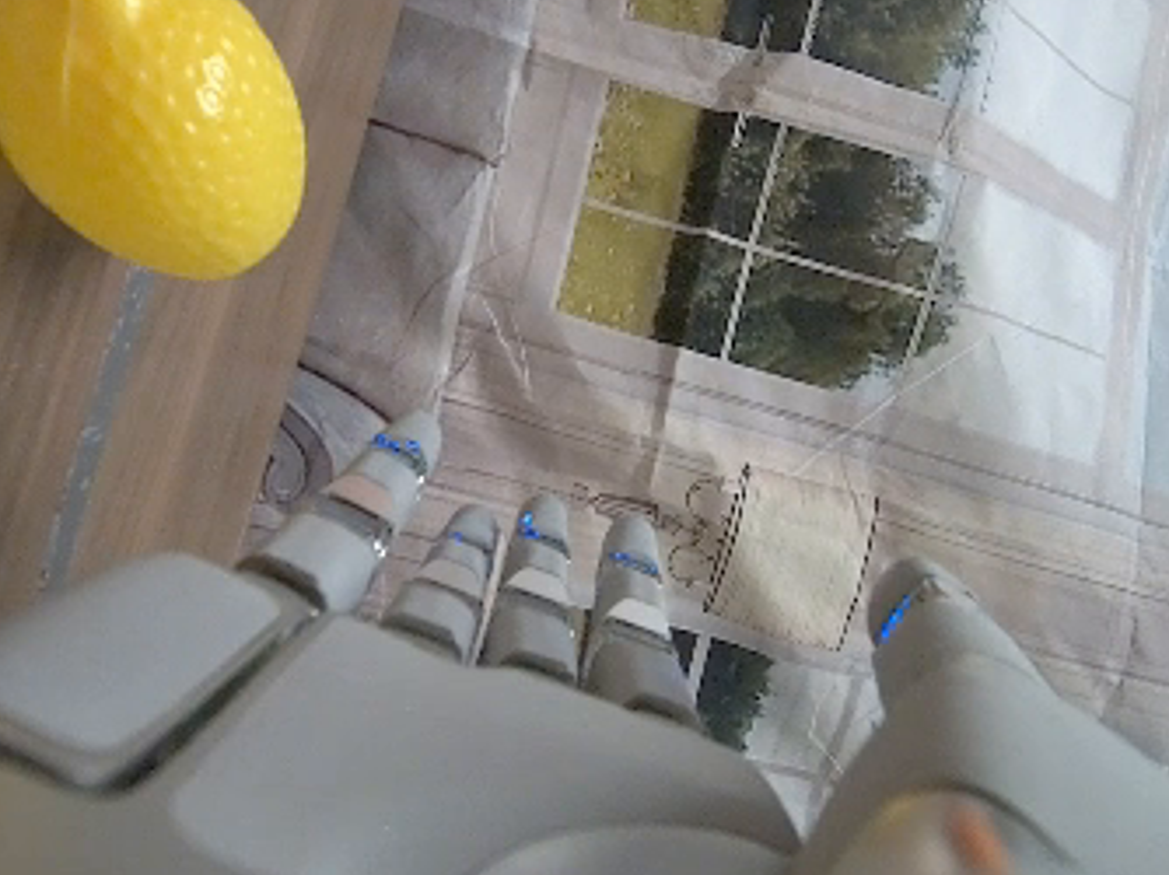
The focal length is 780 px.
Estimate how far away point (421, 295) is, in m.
0.524
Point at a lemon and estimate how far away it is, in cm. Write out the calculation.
Pixel: (145, 110)
Endpoints: (47, 204), (242, 9)
Apparent size = sqrt((242 - 47)^2 + (204 - 9)^2) = 276 px
Actual size: about 5.3 cm
Distance = focal length * actual size / apparent size = 780 * 5.3 / 276 = 15.0 cm
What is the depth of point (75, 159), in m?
0.147
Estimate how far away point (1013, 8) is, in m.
0.528
